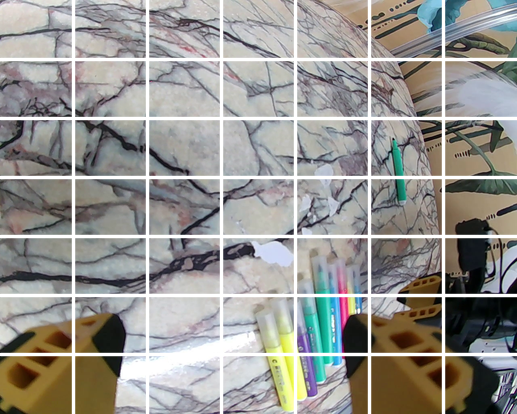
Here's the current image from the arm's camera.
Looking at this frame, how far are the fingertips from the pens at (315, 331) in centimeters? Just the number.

18.6

